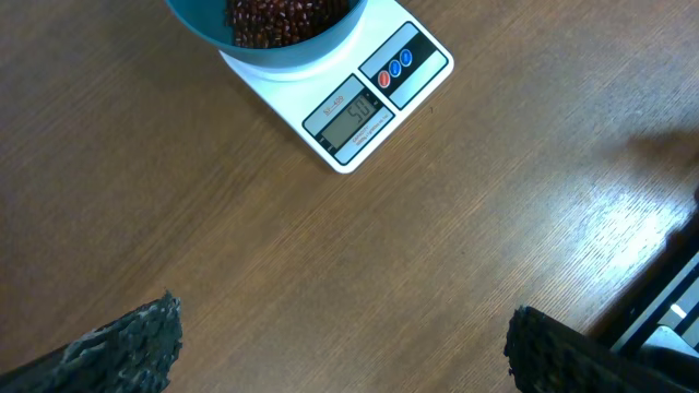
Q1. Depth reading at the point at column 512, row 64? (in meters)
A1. about 0.345 metres

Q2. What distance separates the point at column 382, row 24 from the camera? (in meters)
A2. about 0.330 metres

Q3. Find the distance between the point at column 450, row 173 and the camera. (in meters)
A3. about 0.334 metres

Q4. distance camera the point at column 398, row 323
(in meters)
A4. about 0.318 metres

